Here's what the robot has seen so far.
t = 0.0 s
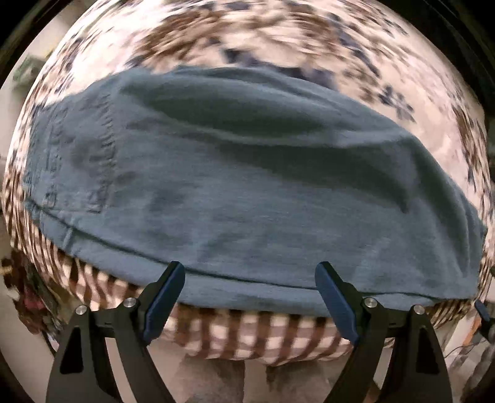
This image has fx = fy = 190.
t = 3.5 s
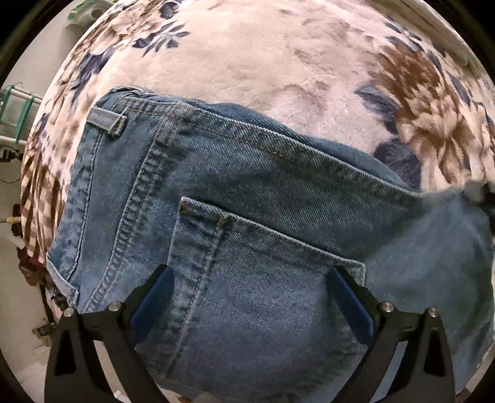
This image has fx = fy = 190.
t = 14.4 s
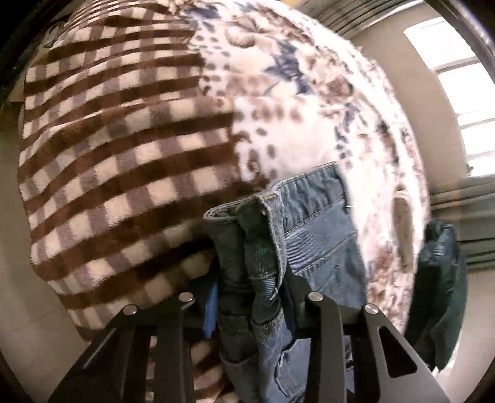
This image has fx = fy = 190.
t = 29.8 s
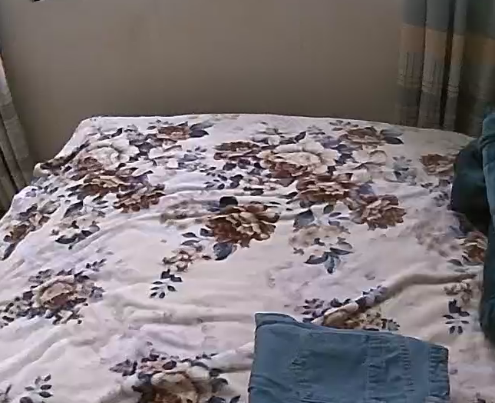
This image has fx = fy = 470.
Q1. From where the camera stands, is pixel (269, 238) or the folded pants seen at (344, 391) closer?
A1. folded pants seen at (344, 391)

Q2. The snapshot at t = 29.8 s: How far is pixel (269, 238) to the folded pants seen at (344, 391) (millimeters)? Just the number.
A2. 470

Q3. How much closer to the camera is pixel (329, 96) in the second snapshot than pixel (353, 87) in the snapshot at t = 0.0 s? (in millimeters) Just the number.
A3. 45

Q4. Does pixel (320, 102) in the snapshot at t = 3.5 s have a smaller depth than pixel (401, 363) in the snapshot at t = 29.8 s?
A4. Yes

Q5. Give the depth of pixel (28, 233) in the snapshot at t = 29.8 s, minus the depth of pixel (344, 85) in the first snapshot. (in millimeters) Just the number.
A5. 893

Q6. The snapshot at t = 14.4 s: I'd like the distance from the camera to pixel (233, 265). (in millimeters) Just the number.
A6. 102

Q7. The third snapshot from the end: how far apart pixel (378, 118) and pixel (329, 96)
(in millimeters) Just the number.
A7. 71

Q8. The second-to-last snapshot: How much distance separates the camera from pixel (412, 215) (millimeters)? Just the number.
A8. 377

